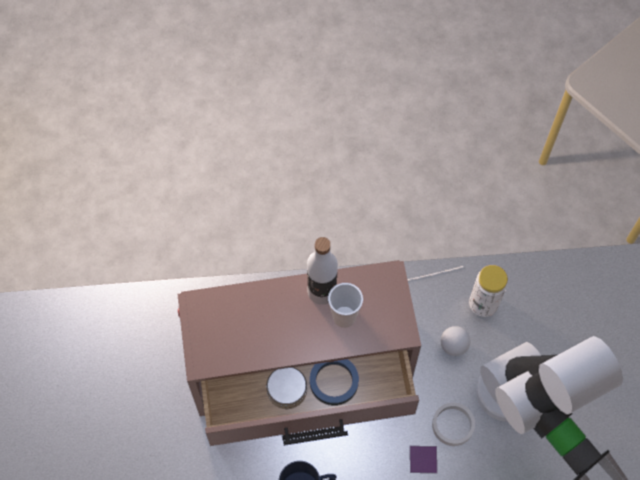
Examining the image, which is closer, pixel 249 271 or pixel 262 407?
pixel 262 407

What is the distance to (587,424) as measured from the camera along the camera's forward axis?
2362mm

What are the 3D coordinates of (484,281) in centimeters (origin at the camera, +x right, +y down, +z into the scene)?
(35.9, 9.0, 233.9)

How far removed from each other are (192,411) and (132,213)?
1205 mm

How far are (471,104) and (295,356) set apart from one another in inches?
67.20

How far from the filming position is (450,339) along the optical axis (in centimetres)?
237.9

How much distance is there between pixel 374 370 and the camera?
2.269m

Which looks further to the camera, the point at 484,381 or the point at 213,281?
the point at 213,281

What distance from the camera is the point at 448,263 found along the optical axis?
99.44 inches

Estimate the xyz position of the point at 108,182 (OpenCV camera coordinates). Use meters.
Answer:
(-0.687, -0.187, 3.485)

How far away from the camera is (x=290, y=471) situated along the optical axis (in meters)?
2.280

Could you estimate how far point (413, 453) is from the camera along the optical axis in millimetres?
2330

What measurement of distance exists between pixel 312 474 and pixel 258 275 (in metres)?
0.490

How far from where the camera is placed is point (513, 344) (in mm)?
2440

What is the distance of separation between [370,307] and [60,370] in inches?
28.88

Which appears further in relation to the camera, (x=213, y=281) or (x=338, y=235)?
(x=338, y=235)

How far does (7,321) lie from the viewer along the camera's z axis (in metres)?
2.461
